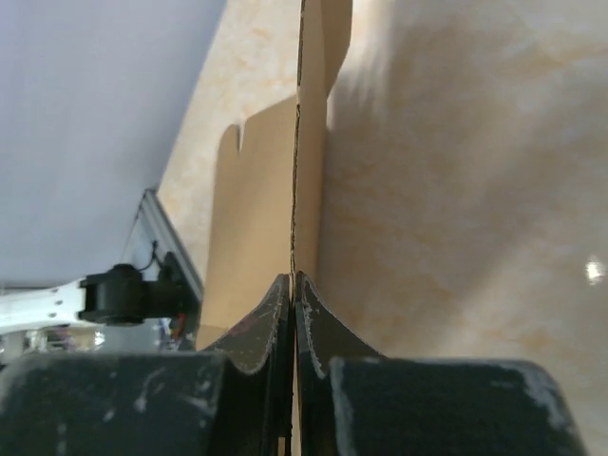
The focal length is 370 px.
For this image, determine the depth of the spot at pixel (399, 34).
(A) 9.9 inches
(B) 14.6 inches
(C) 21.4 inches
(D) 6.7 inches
(B) 14.6 inches
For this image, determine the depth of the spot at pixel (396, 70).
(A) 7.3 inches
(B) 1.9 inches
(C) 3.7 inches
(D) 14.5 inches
(D) 14.5 inches
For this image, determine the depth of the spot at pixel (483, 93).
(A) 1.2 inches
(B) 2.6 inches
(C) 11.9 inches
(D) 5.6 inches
(C) 11.9 inches
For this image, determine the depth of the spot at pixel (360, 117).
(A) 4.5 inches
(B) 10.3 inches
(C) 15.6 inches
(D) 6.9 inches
(C) 15.6 inches
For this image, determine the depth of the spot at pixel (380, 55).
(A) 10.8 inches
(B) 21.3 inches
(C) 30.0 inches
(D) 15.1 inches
(D) 15.1 inches
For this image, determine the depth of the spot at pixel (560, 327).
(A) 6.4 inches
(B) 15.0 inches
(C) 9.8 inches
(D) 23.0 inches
(C) 9.8 inches
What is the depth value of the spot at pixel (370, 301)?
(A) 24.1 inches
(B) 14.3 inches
(B) 14.3 inches
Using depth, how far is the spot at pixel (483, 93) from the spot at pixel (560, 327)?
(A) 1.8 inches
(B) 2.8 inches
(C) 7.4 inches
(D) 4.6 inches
(C) 7.4 inches
